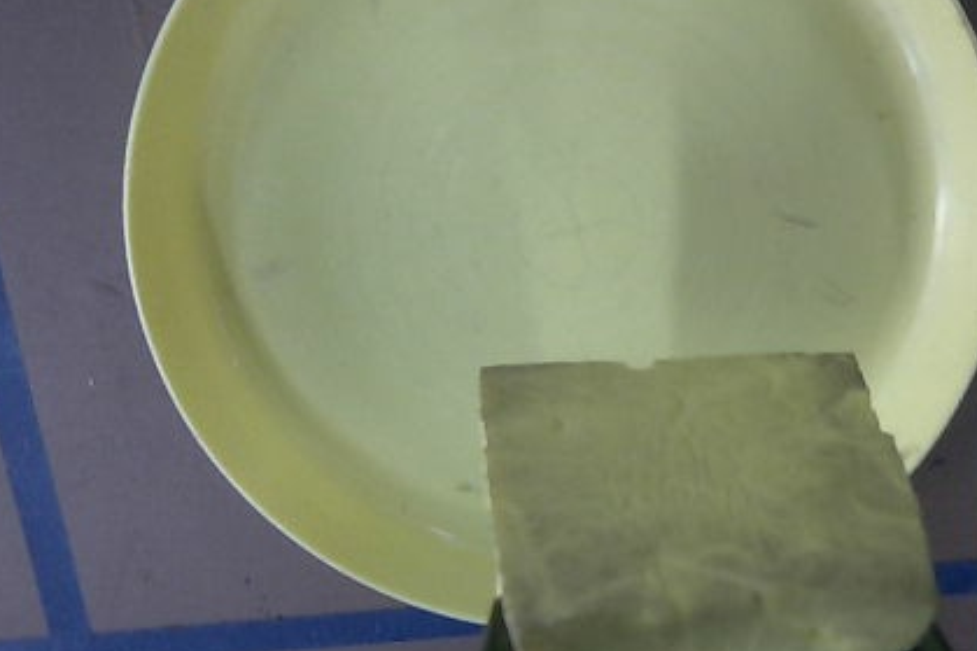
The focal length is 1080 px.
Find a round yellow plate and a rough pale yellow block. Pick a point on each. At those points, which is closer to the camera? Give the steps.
Round yellow plate: pixel (341, 162), depth ≈ 23.5 cm
Rough pale yellow block: pixel (700, 561), depth ≈ 13.7 cm
Depths: 13.7 < 23.5
Answer: rough pale yellow block
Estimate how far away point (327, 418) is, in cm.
25.2
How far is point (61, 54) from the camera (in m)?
0.226
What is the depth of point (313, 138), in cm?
23.2
